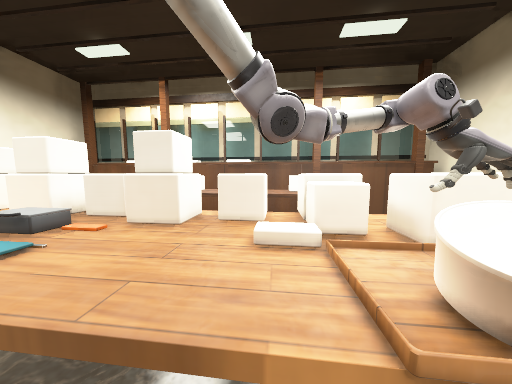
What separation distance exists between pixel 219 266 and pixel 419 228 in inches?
28.27

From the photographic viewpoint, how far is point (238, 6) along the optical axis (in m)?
2.70

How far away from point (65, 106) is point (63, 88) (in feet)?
1.42

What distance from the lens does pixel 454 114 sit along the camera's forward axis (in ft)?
1.13

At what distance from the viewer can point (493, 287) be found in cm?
24.8

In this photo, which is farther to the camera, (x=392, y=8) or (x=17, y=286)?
(x=392, y=8)

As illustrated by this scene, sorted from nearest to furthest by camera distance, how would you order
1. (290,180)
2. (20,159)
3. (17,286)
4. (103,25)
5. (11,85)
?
(17,286) → (20,159) → (290,180) → (103,25) → (11,85)

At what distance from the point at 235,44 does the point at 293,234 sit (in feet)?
1.77

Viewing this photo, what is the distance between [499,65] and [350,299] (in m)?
5.04

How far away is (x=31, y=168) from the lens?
108.5 cm

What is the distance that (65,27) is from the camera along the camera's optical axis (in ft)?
10.11

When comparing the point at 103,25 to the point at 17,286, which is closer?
the point at 17,286

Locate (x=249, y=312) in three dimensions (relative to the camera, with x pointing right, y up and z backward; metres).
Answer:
(-0.012, -0.223, -0.335)

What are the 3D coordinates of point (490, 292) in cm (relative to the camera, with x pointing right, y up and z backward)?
(32.8, -14.0, -25.3)

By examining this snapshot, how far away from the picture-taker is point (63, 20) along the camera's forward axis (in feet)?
9.65

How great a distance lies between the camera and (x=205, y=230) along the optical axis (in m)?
0.83

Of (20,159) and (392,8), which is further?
(392,8)

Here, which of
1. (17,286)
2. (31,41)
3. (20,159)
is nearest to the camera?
(17,286)

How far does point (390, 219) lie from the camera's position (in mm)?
828

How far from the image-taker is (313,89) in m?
4.28

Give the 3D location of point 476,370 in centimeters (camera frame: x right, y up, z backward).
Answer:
(26.3, -21.3, -21.6)

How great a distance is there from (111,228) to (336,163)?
406.9 cm

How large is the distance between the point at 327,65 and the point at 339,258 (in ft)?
16.40
